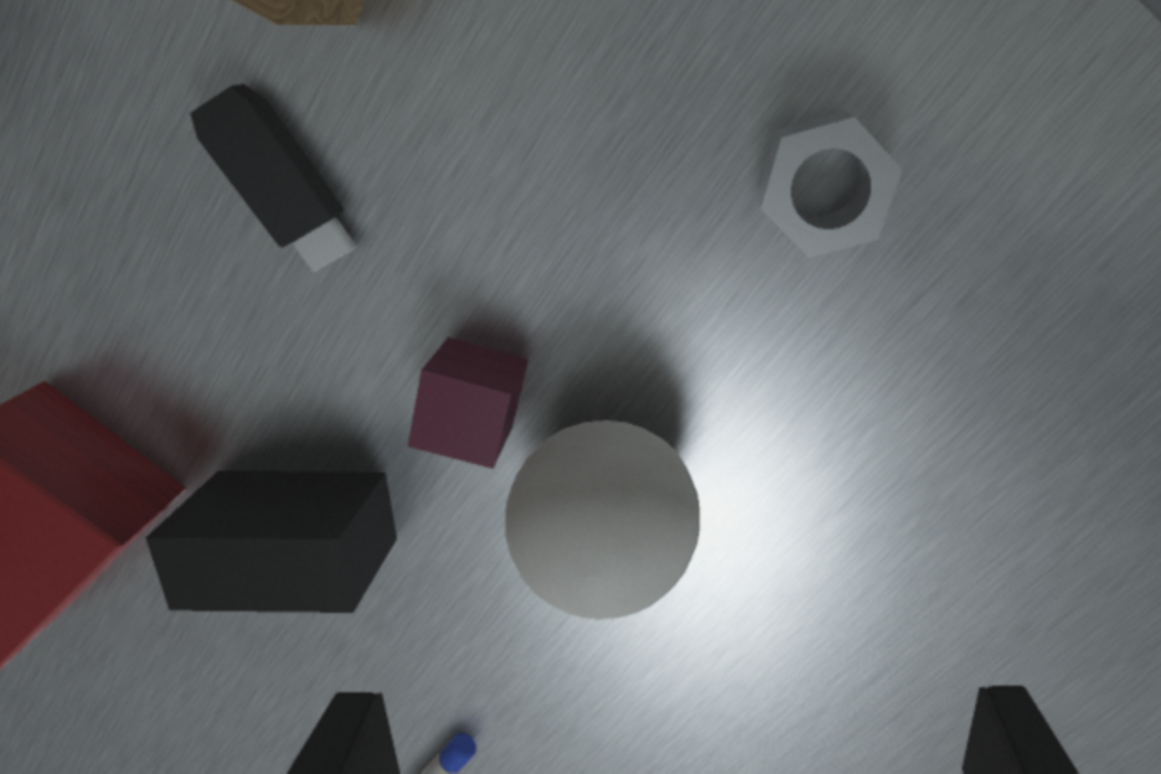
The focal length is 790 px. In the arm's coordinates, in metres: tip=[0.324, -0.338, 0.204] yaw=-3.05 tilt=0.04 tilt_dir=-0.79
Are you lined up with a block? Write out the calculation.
Block: pixel (275, 541)
Going straight down, the gripper lands at: (692, 354)
Offset right in the image ≈ -0.118 m
Offset up in the image ≈ -0.042 m
Image right, in the arm's axes = (cos(yaw), sin(yaw)) = (cos(-3.05), sin(-3.05)) = (-0.996, -0.091)
Image up, in the arm's axes = (-sin(yaw), cos(yaw)) = (0.091, -0.996)
Move = offset right × image right + offset up × image up = -0.118 × (-0.996, -0.091) + (-0.042) × (0.091, -0.996) = (0.114, 0.053) m
Target = tip + move = (0.324, -0.338) + (0.114, 0.053) = (0.438, -0.285) m
Length of the move = √(0.114² + 0.053²) = 0.126 m
Lined up (within 0.02 m)? 0.126 ≥ 0.02, so no
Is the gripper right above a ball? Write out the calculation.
Ball: pixel (603, 520)
Going straight down, the gripper lands at: (692, 354)
Offset right in the image ≈ -0.022 m
Offset up in the image ≈ -0.024 m
Image right, in the arm's axes = (cos(yaw), sin(yaw)) = (cos(-3.05), sin(-3.05)) = (-0.996, -0.091)
Image up, in the arm's axes = (-sin(yaw), cos(yaw)) = (0.091, -0.996)
Move = offset right × image right + offset up × image up = -0.022 × (-0.996, -0.091) + (-0.024) × (0.091, -0.996) = (0.020, 0.026) m
Target = tip + move = (0.324, -0.338) + (0.020, 0.026) = (0.344, -0.312) m
Length of the move = √(0.020² + 0.026²) = 0.033 m
Lined up (within 0.02 m)? 0.033 ≥ 0.02, so no
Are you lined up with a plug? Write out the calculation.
Plug: pixel (272, 175)
Going straight down, the gripper lands at: (692, 354)
Offset right in the image ≈ -0.112 m
Offset up in the image ≈ 0.056 m
Image right, in the arm's axes = (cos(yaw), sin(yaw)) = (cos(-3.05), sin(-3.05)) = (-0.996, -0.091)
Image up, in the arm's axes = (-sin(yaw), cos(yaw)) = (0.091, -0.996)
Move = offset right × image right + offset up × image up = -0.112 × (-0.996, -0.091) + 0.056 × (0.091, -0.996) = (0.117, -0.046) m
Target = tip + move = (0.324, -0.338) + (0.117, -0.046) = (0.441, -0.384) m
Length of the move = √(0.117² + (-0.046)²) = 0.126 m
Lined up (within 0.02 m)? 0.126 ≥ 0.02, so no
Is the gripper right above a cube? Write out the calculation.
Cube: pixel (466, 402)
Going straight down, the gripper lands at: (692, 354)
Offset right in the image ≈ -0.063 m
Offset up in the image ≈ -0.004 m
Image right, in the arm's axes = (cos(yaw), sin(yaw)) = (cos(-3.05), sin(-3.05)) = (-0.996, -0.091)
Image up, in the arm's axes = (-sin(yaw), cos(yaw)) = (0.091, -0.996)
Move = offset right × image right + offset up × image up = -0.063 × (-0.996, -0.091) + (-0.004) × (0.091, -0.996) = (0.062, 0.010) m
Target = tip + move = (0.324, -0.338) + (0.062, 0.010) = (0.386, -0.328) m
Length of the move = √(0.062² + 0.010²) = 0.063 m
Lined up (within 0.02 m)? 0.063 ≥ 0.02, so no
